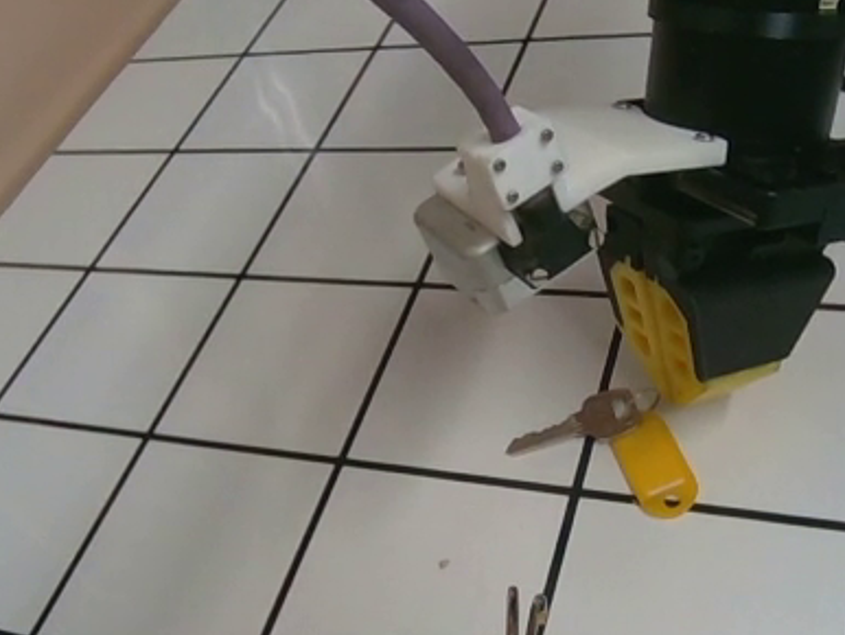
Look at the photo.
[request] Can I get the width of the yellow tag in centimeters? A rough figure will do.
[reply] Something like 2 cm.
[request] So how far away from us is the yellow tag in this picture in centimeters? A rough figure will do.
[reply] 31 cm.
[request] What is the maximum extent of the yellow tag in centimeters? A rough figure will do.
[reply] It measures roughly 4 cm.
